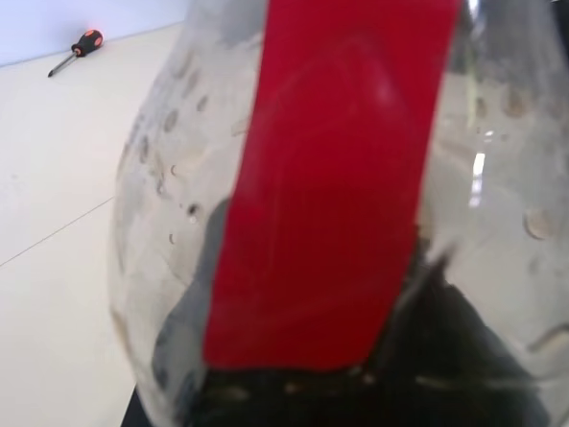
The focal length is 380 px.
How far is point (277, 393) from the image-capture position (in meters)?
0.06

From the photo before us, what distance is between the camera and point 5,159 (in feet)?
1.19

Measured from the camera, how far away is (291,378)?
0.213 feet

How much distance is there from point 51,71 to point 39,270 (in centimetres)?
44.2

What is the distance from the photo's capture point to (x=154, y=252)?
181mm

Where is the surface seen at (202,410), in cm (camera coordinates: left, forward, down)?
(1.3, 6.1, 3.2)

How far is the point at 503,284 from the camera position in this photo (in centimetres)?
16.2

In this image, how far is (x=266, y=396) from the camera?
61 millimetres

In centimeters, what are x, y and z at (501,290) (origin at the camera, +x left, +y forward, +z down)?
(-9.1, 16.0, 3.2)

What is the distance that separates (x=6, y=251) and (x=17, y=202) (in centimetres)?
6.2

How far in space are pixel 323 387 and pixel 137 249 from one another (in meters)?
0.15

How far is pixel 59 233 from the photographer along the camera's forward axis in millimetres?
283

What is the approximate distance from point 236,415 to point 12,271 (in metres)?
0.26

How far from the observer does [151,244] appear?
0.615 ft

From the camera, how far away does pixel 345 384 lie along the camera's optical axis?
0.06m

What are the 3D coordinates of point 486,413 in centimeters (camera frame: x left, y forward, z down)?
(-3.6, 6.6, 3.5)
